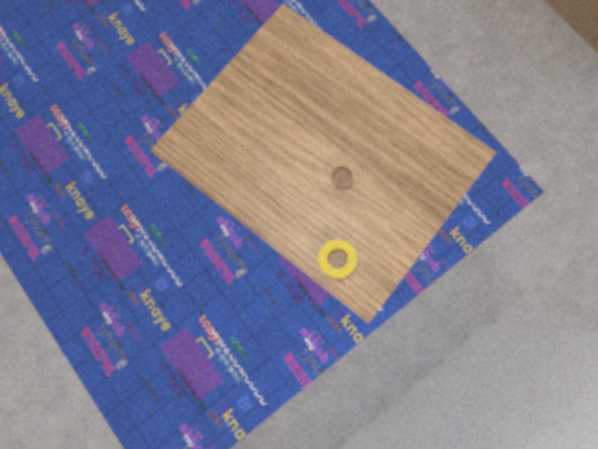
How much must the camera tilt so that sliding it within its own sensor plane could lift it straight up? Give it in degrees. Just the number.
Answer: 78
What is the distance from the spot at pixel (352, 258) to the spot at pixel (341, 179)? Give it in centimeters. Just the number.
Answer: 13.1
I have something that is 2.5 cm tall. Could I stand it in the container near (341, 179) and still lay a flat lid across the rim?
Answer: no
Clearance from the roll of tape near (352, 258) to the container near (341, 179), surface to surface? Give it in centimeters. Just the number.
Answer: 8.4
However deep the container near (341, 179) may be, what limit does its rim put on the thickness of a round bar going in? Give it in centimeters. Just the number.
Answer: 3.2
